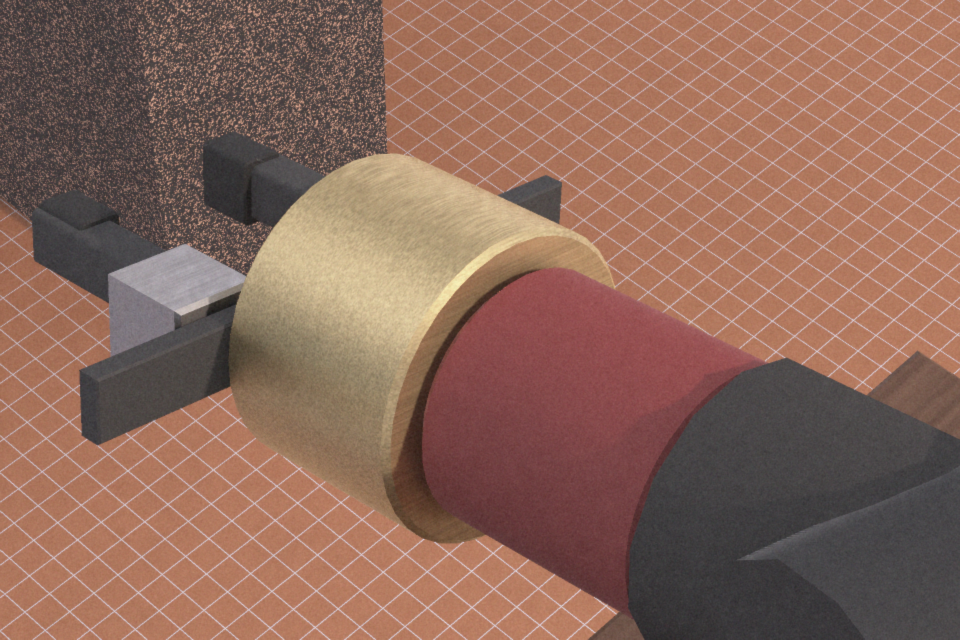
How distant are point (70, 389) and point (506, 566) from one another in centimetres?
34.6

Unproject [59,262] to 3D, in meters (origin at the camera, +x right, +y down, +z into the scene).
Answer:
(-0.092, -0.013, 0.570)

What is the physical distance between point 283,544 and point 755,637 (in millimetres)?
1335

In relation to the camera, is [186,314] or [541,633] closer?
[186,314]

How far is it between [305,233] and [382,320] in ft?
0.098

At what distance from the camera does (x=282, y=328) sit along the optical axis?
518 millimetres

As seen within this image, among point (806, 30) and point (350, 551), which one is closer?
point (350, 551)

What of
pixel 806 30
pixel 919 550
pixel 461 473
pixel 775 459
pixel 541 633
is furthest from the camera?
pixel 806 30

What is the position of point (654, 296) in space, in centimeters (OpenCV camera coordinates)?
(12.8, -1.7, 191.7)

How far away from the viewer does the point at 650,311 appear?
1.647 ft

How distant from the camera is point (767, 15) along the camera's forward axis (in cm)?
212.3

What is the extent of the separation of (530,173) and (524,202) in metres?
1.420

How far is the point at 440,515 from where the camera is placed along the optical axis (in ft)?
1.718

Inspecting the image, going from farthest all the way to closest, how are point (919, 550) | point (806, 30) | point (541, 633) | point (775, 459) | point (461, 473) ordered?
point (806, 30) > point (541, 633) > point (461, 473) > point (775, 459) > point (919, 550)

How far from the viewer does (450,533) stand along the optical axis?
528mm

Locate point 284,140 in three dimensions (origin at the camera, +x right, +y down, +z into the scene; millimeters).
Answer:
(-139, -127, 1852)

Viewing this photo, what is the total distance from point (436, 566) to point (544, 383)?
1276 millimetres

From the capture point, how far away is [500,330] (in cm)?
49.8

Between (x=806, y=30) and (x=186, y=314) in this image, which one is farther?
(x=806, y=30)

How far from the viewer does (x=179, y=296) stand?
531 mm

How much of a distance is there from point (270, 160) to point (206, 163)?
0.63 inches

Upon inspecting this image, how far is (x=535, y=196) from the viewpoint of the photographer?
58.7cm

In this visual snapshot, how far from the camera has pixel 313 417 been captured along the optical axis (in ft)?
1.693
